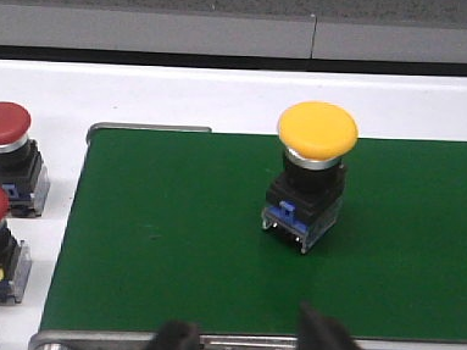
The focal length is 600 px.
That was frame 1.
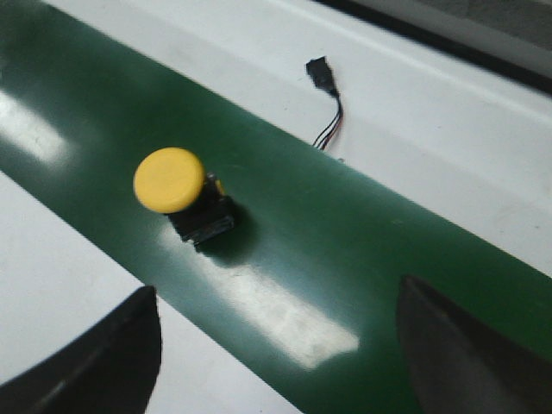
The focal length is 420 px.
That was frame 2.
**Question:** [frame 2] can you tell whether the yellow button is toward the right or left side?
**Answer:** Left

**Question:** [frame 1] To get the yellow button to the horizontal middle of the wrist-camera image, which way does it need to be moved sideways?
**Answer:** Left

